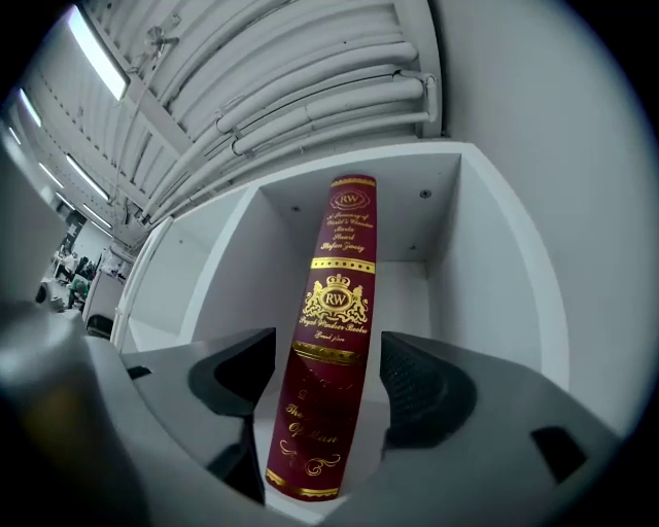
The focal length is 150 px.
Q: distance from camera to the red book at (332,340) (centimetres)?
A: About 9.5 centimetres.
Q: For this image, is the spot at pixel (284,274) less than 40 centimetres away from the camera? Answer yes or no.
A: Yes.
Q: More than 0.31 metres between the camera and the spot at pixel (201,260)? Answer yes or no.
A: Yes.
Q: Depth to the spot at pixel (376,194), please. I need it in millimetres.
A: About 157 millimetres.
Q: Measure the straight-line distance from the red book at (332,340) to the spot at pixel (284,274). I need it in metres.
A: About 0.180 metres.
